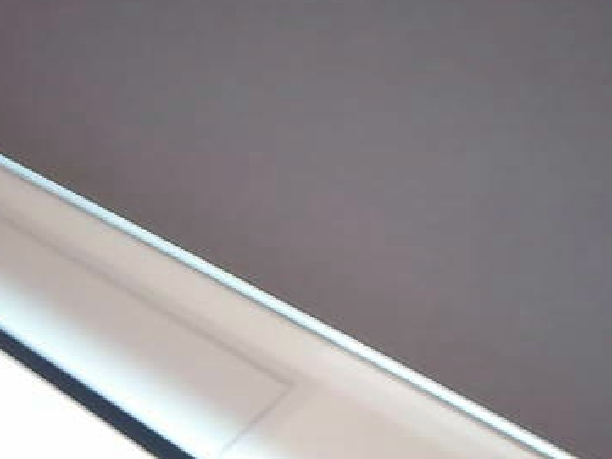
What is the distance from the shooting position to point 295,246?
49.7 centimetres

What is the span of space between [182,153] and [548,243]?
254mm

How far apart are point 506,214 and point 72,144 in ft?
1.165

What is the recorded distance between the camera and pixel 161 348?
0.517 metres

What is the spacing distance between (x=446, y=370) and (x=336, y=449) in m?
0.083

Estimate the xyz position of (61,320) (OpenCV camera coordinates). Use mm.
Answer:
(-167, 63, 535)

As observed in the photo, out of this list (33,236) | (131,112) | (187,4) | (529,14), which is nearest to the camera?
(529,14)

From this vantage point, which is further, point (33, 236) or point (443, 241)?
point (33, 236)

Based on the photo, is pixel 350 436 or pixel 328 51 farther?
pixel 350 436

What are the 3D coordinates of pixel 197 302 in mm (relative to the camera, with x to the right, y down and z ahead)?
(-78, 52, 555)

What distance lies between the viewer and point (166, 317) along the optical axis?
21.28 inches

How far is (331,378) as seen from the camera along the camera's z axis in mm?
499

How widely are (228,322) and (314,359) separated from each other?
0.227 ft

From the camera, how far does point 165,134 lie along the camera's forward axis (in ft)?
1.715

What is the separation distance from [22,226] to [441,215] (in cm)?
36.3

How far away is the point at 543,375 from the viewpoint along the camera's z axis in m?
0.425

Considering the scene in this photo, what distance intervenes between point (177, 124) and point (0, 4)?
0.168 meters

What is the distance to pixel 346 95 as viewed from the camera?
412mm

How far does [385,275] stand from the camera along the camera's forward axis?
46.0 cm

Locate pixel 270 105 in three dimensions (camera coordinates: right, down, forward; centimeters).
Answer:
(-2.1, -7.2, 45.0)

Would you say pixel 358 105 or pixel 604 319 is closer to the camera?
pixel 604 319

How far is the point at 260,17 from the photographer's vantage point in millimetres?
422

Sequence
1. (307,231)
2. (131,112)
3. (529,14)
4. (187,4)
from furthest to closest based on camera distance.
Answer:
(131,112), (307,231), (187,4), (529,14)
